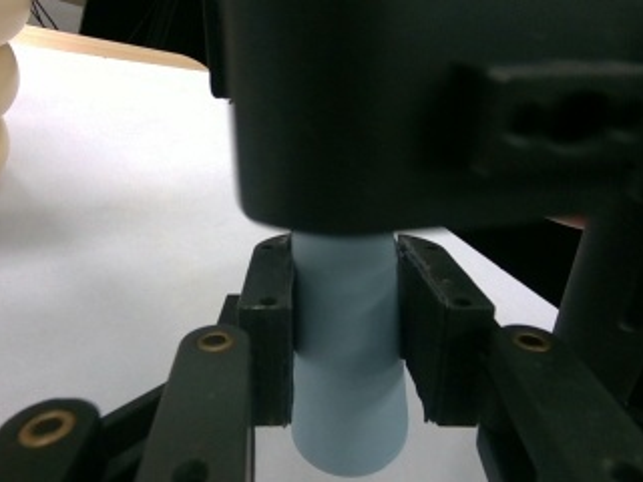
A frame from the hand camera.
hey which is further back, point (35, 282) or point (439, 125)
Options: point (35, 282) | point (439, 125)
point (35, 282)
depth of point (396, 145)
Options: 4 cm | 12 cm | 7 cm | 2 cm
7 cm
Please report how much more distance separates the camera from point (149, 77) than from point (193, 372).
Options: 33 cm | 64 cm
33 cm
I'm wondering how far point (396, 145) is from point (35, 282).
Options: 8 cm | 16 cm
16 cm
Tell me if point (493, 386) is nearer to the camera than 6 cm.
Options: Yes | No
No
Camera distance of point (344, 418)?
Options: 4 cm | 20 cm | 9 cm
9 cm
